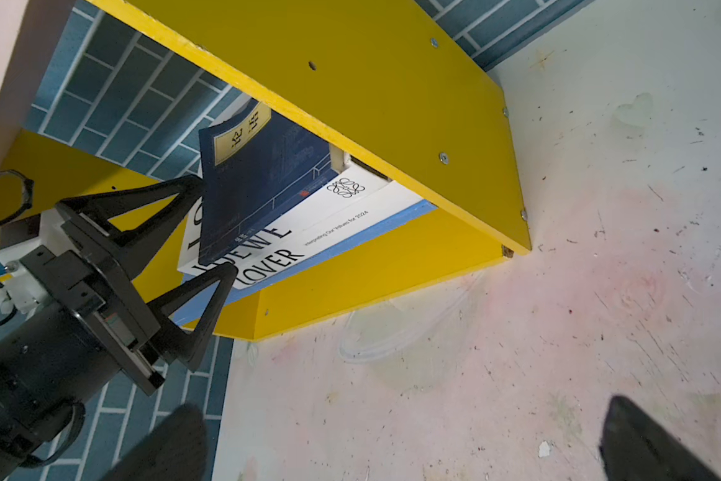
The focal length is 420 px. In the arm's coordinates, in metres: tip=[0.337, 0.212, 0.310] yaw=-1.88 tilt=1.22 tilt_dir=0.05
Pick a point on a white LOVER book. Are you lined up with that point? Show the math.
White LOVER book: pixel (277, 261)
Where the gripper would land if lowered vertically: (716, 465)
Gap right in the picture ≈ -0.284 m
Gap up in the picture ≈ 0.170 m
Picture right, in the arm's axes = (cos(yaw), sin(yaw)) = (cos(-1.88), sin(-1.88)) = (-0.304, -0.953)
Picture up, in the arm's axes = (-sin(yaw), cos(yaw)) = (0.953, -0.304)
Move = gap right × picture right + gap up × picture up = -0.284 × (-0.304, -0.953) + 0.170 × (0.953, -0.304) = (0.248, 0.219) m
New position = tip + move = (0.337, 0.212) + (0.248, 0.219) = (0.585, 0.431) m
Distance to move = √(0.248² + 0.219²) = 0.331 m
Lined up (within 0.02 m)? 0.331 ≥ 0.02, so no
